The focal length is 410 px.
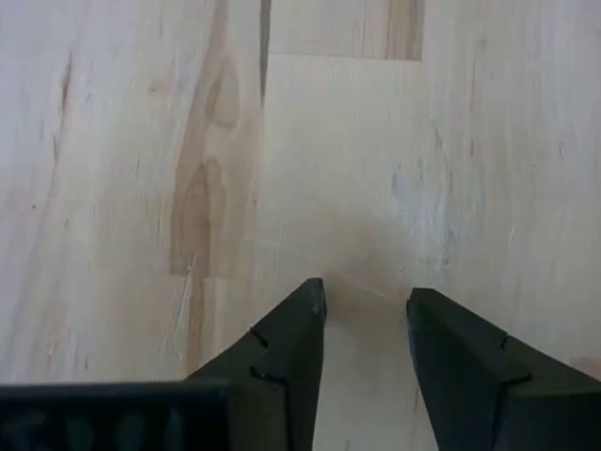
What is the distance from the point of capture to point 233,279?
0.106 meters

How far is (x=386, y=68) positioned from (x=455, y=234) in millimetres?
48

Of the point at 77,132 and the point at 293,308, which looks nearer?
the point at 293,308

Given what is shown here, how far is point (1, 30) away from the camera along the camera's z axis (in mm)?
113

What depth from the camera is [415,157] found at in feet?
0.343

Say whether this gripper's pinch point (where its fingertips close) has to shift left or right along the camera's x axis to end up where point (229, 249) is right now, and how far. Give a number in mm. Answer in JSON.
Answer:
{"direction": "left", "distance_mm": 37}

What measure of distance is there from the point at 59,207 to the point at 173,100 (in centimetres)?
4.1

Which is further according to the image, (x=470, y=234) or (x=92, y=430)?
(x=470, y=234)

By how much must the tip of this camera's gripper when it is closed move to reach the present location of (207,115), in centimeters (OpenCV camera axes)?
(-4.3, -4.9, 0.0)

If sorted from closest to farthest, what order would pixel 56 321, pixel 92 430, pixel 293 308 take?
pixel 92 430, pixel 293 308, pixel 56 321

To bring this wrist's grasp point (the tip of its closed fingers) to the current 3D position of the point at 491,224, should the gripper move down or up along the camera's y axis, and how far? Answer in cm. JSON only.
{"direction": "up", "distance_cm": 2.1}

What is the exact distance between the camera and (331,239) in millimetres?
105

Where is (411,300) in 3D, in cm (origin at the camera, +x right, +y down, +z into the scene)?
(2.7, 1.8, 9.7)

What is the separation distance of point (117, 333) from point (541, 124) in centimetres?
12.4

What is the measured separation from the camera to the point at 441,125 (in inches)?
4.12

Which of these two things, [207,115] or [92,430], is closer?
[92,430]

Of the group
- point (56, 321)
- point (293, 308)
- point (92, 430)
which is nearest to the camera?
point (92, 430)

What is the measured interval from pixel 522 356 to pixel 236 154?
3.14 inches

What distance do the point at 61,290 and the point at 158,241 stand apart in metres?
0.028

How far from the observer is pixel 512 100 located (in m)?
0.104

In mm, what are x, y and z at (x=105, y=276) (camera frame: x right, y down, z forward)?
(-50, 13, 108)

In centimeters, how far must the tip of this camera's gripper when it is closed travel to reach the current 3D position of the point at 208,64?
7.6

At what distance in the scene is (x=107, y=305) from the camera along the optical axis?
10.8 cm

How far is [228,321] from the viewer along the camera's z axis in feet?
0.346

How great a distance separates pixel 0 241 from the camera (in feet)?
0.362

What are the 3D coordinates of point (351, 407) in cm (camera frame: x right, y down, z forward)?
(1.3, 4.7, 10.2)

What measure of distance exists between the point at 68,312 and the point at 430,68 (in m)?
0.114
